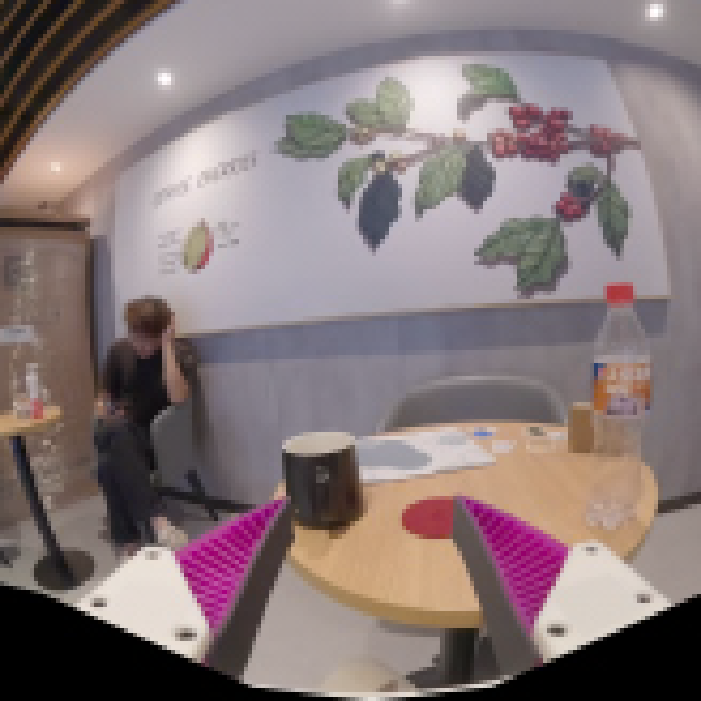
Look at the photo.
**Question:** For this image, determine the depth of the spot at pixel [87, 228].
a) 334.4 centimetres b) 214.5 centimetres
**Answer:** b) 214.5 centimetres

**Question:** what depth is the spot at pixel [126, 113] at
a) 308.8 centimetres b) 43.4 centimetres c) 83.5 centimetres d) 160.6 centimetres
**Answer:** d) 160.6 centimetres

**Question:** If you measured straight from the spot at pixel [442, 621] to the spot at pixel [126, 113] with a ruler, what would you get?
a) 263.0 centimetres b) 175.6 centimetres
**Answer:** a) 263.0 centimetres

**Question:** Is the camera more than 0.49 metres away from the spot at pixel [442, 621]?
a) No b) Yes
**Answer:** a) No

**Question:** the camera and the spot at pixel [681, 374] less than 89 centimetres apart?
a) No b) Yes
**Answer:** a) No

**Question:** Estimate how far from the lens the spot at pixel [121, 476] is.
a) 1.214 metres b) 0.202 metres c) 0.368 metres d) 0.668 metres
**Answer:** a) 1.214 metres

